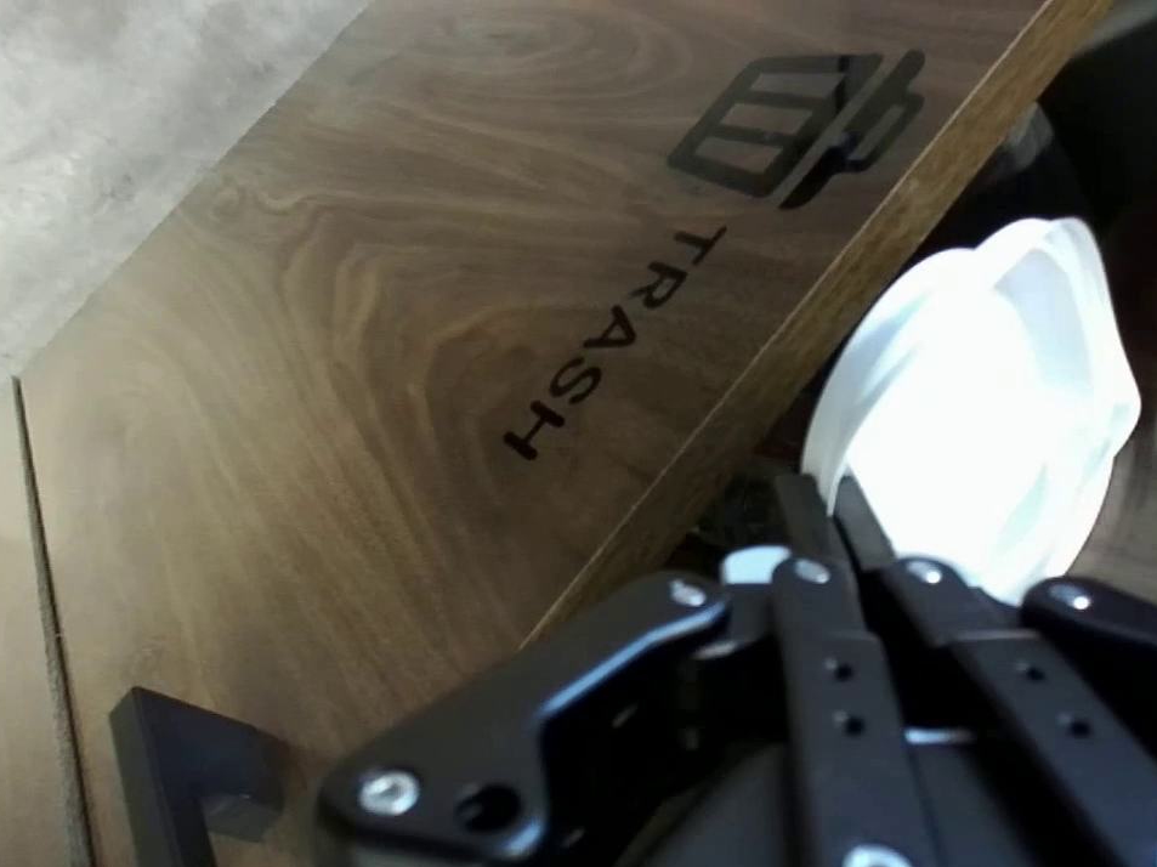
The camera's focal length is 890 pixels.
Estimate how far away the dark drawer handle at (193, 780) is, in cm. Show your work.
Actual size ≈ 3.7 cm
Edges: (120, 780), (287, 780)
Size in pixels = 287 - 120 = 167 px
Depth = focal length · actual size / size in pixels = 890 · 3.7 / 167 = 19.7 cm
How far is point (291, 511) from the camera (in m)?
0.283
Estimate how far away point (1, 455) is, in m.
0.485
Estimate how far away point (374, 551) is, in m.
0.246
